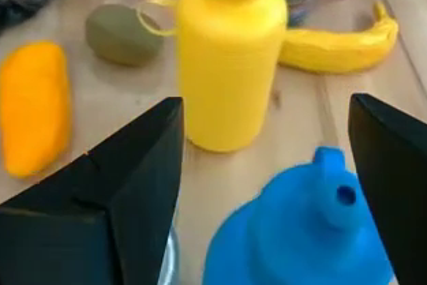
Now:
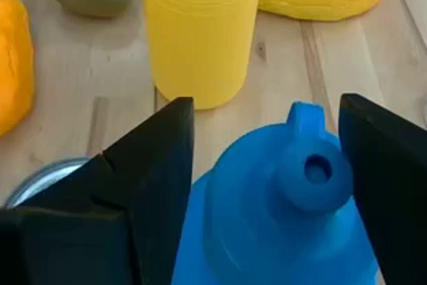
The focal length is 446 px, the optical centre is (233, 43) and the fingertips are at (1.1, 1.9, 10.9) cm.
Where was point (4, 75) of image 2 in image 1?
[48, 115]
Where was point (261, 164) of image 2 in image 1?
[296, 194]
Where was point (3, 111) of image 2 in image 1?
[44, 148]
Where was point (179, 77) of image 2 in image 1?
[206, 123]
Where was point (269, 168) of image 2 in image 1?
[304, 197]
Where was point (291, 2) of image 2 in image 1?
[305, 55]
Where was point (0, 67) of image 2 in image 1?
[45, 108]
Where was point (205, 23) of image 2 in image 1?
[231, 76]
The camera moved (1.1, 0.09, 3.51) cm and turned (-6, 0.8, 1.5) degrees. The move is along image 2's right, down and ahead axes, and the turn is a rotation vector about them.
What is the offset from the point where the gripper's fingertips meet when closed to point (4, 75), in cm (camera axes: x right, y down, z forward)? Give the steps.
Same point in image 1: (48, 115)
Lens distortion: small
Corrected for the turn = (48, 115) rotated by (6, -0.8, -1.5) degrees = (44, 73)
Shift in x = 44 − 4 = 40 px
Pixels from centre = 44 − 233 = -189 px
Depth = (focal length × move right − pixels from centre × move ahead) / shift = (446 × 1.1 − (-189) × 3.51) / 40 = (490.6 − (-663.39)) / 40 = 1153.99 / 40 = 28.8 cm
Right of the camera = (x − centre x) × depth / focal length = (4 − 233) × 28.8 / 446 = -14.8 cm
Down from the camera = (y − centre y) × depth / focal length = (75 − 43) × 28.8 / 446 = 2.1 cm
Offset = (right, down, depth) − fingertips = (-14.8, 2.1, 28.8) − (1.1, 1.9, 10.9) = (-15.9, 0.2, 17.9) cm
Would the fingertips close on that exact spot? no
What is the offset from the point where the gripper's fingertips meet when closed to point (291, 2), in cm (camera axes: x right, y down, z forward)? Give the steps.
Same point in image 1: (305, 55)
Lens distortion: small
Corrected for the turn = (305, 55) rotated by (6, -0.8, -1.5) degrees = (298, 6)
Shift in x = 298 − 291 = 7 px, too small to triangulate
Depth ≈ 37.1 cm
Right of the camera = (x − centre x) × depth / focal length = (291 − 233) × 37.1 / 446 = 4.8 cm
Down from the camera = (y − centre y) × depth / focal length = (2 − 43) × 37.1 / 446 = -3.4 cm
Offset = (right, down, depth) − fingertips = (4.8, -3.4, 37.1) − (1.1, 1.9, 10.9) = (3.7, -5.3, 26.2) cm
Would the fingertips close on that exact spot? no
